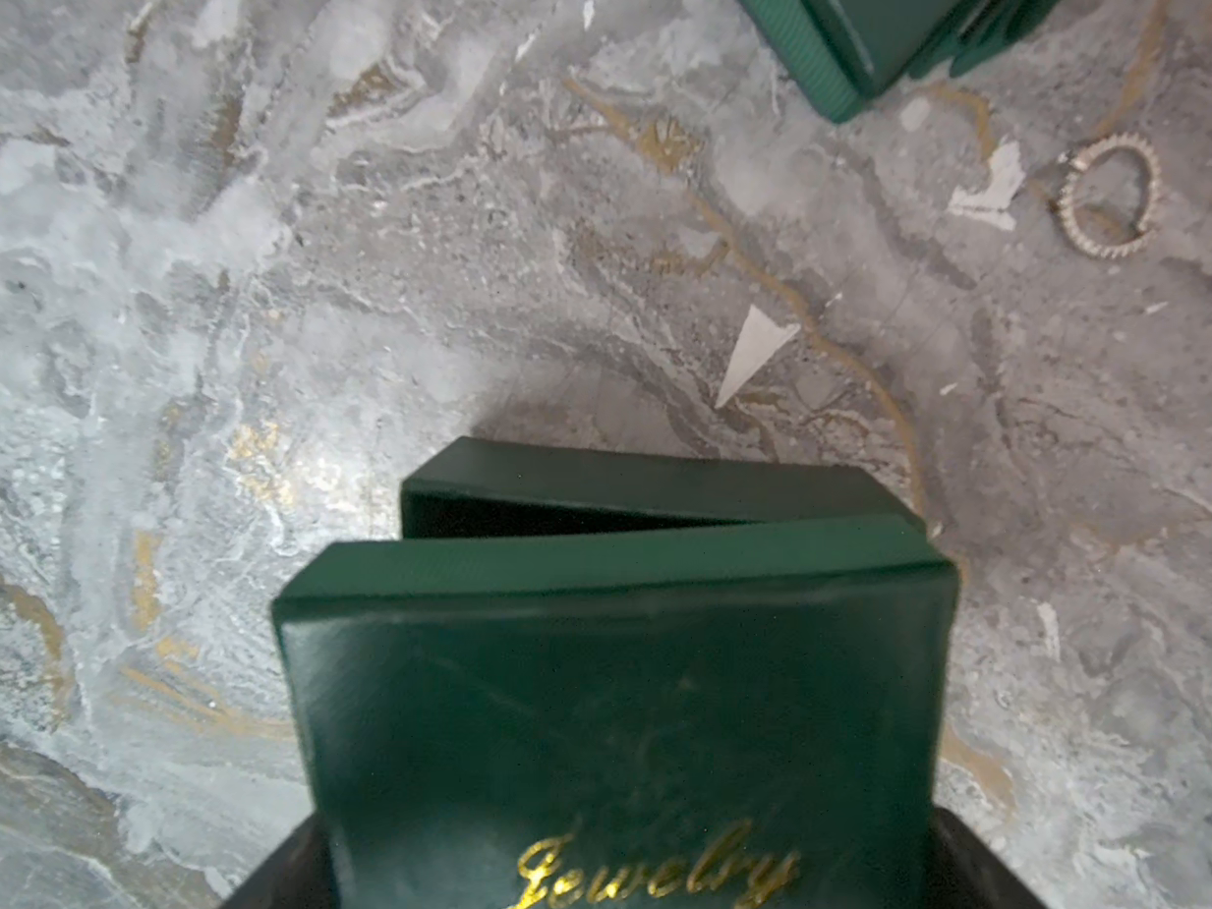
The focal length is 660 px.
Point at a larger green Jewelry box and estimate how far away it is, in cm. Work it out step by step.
Position in the image: (618, 731)
Edges: (304, 754), (934, 754)
Apparent size = 934 - 304 = 630 px
Physical size ≈ 7.8 cm
Depth = focal length · physical size / apparent size = 660 · 7.8 / 630 = 8.2 cm
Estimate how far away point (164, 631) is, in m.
0.149
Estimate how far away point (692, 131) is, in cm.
11.8
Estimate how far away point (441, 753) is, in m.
0.080
